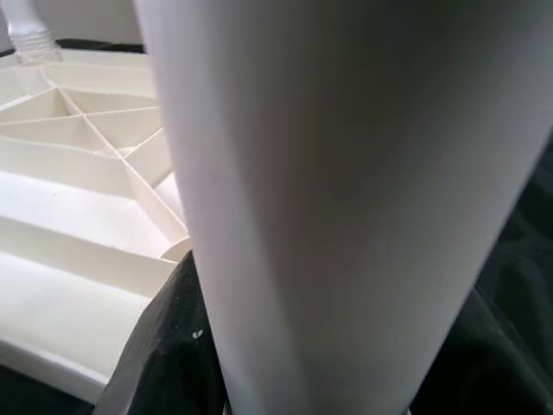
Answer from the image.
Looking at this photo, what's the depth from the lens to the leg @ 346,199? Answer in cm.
4.7 centimetres.
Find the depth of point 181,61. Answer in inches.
1.7 inches.
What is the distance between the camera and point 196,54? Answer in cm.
4.3 centimetres.
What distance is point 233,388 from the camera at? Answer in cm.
6.1 centimetres.
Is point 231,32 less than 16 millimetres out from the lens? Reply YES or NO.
NO.
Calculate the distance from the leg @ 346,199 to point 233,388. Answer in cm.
4.0 centimetres.
